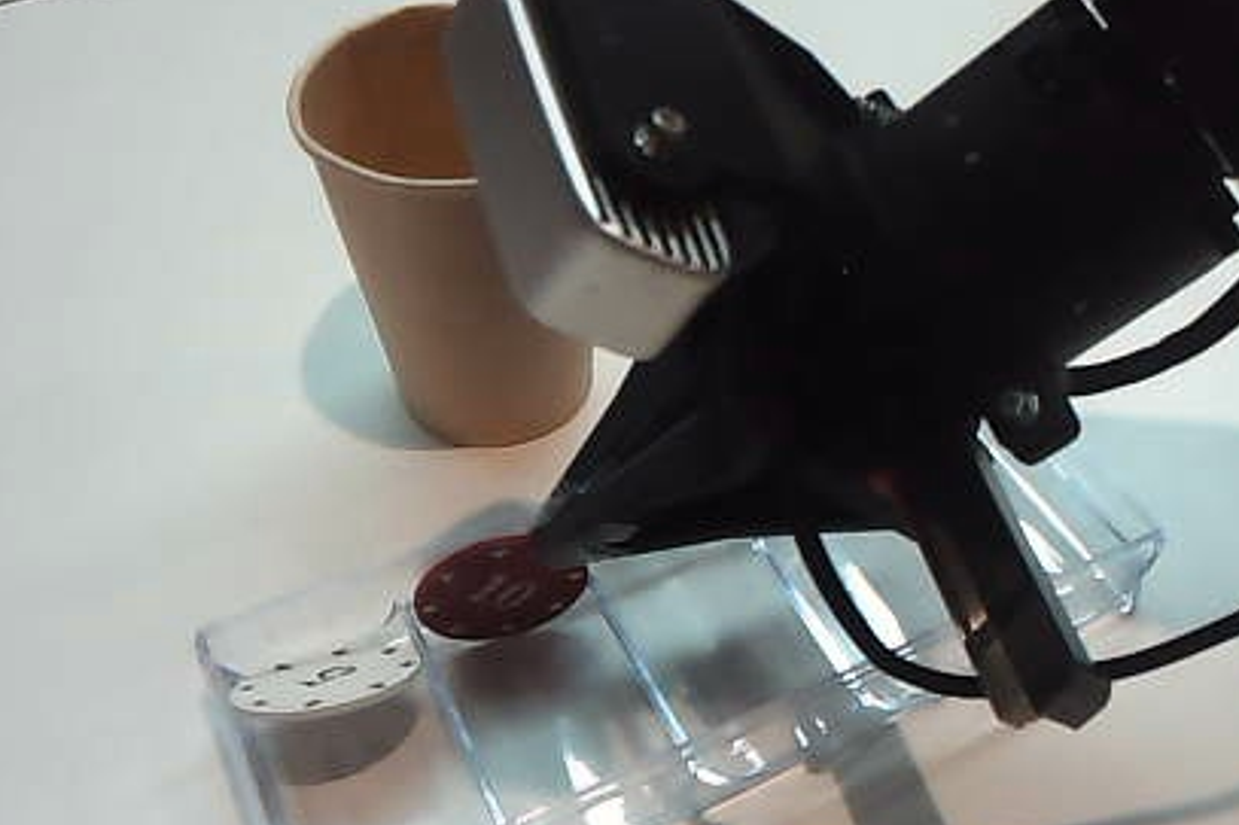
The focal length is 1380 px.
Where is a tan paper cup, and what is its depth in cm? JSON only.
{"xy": [427, 238], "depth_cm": 30.2}
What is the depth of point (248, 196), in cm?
43.1
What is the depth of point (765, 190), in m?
0.204
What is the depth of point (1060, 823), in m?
0.292
